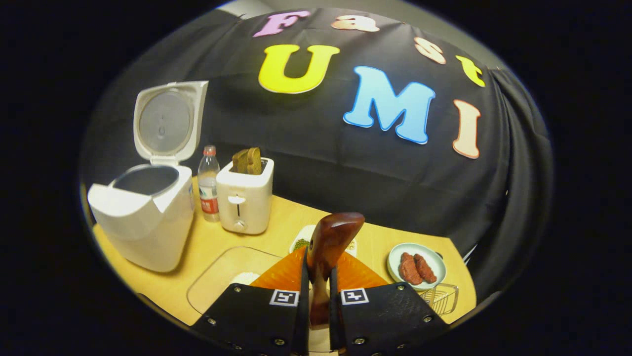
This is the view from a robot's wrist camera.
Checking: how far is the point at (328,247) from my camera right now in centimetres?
8.4 cm
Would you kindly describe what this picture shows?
A gripper holds a brown object over a table with a white open-lidded cooker, a bottle, a toaster and some food, in front of a black cloth decorated with letters.
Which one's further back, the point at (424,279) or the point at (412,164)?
The point at (412,164)
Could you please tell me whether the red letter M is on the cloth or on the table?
On the cloth, but the M is blue.
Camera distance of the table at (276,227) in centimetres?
41.0 cm
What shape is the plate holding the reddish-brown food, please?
It is round.
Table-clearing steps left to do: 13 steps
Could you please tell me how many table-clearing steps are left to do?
There are 13 steps left to do.
